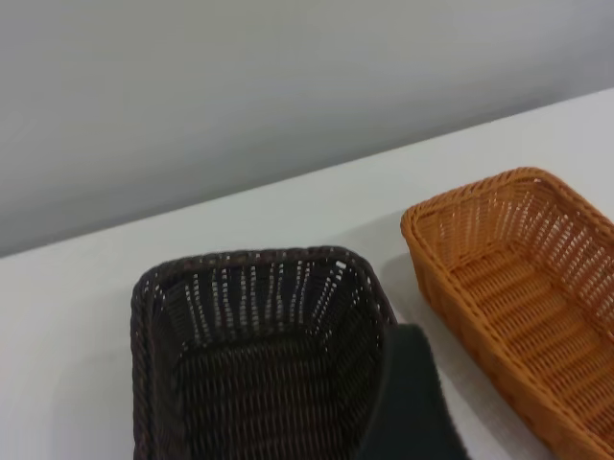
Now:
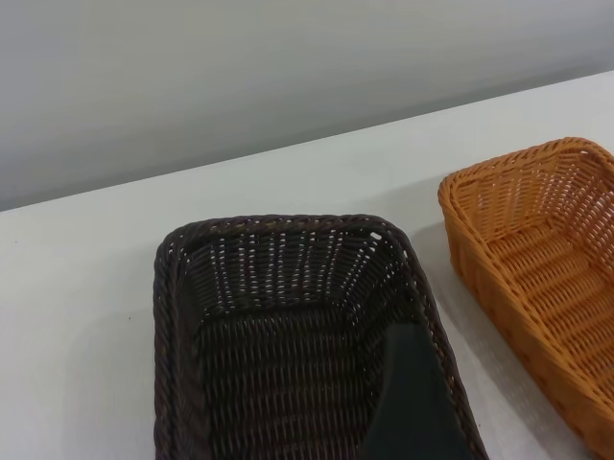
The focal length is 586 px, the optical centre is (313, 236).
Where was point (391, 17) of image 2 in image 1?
[353, 65]
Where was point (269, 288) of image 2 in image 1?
[243, 320]
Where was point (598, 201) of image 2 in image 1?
[554, 225]
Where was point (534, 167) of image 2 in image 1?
[491, 196]
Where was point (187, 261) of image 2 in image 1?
[163, 297]
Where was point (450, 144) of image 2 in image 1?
[416, 178]
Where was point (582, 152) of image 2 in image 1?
[535, 180]
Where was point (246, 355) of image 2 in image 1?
[223, 385]
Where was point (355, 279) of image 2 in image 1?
[325, 307]
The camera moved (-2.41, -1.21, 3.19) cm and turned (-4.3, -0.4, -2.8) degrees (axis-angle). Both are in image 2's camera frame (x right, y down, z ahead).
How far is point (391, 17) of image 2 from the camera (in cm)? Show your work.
Same point in image 1: (353, 65)
Lens distortion: small
Corrected for the turn = (353, 65) rotated by (4.3, 0.4, 2.8) degrees = (368, 18)
Shift in x = 368 - 391 = -23 px
Pixels from centre = 368 - 313 = 55 px
Depth = (focal length * move right - pixels from centre * move ahead) / shift = (586 * (-2.41) - 55 * 3.19) / (-23) = (-1412.26 - 175.45) / (-23) = -1587.71 / (-23) = 69.0 cm
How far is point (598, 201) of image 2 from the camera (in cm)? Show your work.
Same point in image 1: (554, 225)
Lens distortion: small
Corrected for the turn = (554, 225) rotated by (4.3, 0.4, 2.8) degrees = (561, 193)
Shift in x = 561 - 598 = -37 px
Pixels from centre = 561 - 313 = 248 px
Depth = (focal length * move right - pixels from centre * move ahead) / shift = (586 * (-2.41) - 248 * 3.19) / (-37) = (-1412.26 - 791.12) / (-37) = -2203.38 / (-37) = 59.6 cm
